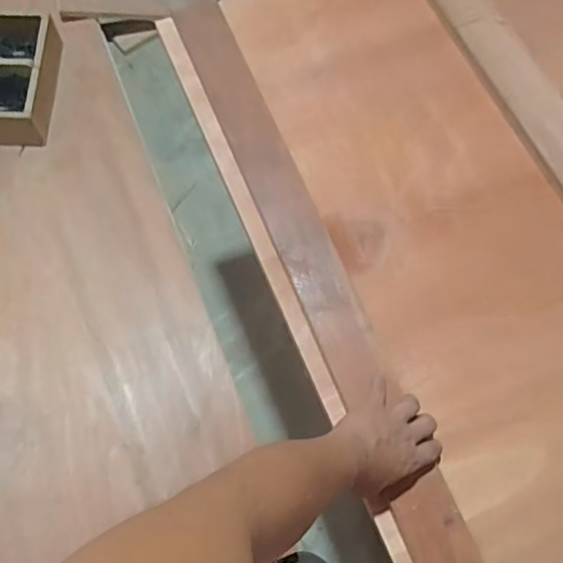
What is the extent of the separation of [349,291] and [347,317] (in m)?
0.03

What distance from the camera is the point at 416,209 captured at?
0.81 meters

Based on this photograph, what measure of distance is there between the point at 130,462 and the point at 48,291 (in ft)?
1.58

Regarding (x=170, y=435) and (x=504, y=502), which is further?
(x=170, y=435)

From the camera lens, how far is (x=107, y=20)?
5.868 ft

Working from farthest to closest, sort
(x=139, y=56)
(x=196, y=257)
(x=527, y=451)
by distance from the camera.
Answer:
(x=139, y=56) > (x=196, y=257) > (x=527, y=451)

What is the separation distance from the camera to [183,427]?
125.2 cm

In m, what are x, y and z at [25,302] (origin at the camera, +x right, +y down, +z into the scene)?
(-0.637, 0.053, 1.351)

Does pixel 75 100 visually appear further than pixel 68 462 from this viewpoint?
Yes

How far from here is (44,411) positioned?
1.26 meters

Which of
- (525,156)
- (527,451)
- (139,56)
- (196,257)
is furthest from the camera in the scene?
(139,56)

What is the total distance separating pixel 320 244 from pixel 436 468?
1.036ft

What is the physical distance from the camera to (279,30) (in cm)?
91.7

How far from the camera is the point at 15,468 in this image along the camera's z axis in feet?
3.94

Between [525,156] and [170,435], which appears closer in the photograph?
[525,156]

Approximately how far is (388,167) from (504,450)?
41.7cm

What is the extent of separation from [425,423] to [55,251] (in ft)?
3.62

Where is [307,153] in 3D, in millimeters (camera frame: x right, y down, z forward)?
(36, -180, 818)

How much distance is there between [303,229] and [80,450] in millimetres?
808

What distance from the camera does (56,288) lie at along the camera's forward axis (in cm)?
136.7

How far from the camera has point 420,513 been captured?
62.3cm

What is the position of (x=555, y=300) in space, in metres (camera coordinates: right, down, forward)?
(0.358, 0.027, 0.746)

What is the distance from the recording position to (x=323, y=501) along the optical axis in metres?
0.46
